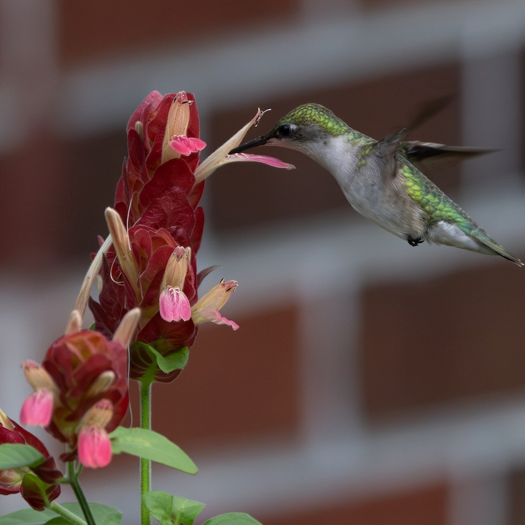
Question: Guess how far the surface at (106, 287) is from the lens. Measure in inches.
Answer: 13 in.

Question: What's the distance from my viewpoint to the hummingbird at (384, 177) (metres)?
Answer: 0.39 m.

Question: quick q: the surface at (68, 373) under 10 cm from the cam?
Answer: Nope.

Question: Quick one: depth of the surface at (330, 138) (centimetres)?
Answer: 41 cm.

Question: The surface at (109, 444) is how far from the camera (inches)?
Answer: 11 in.

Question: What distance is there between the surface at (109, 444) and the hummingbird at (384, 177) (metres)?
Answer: 0.14 m.

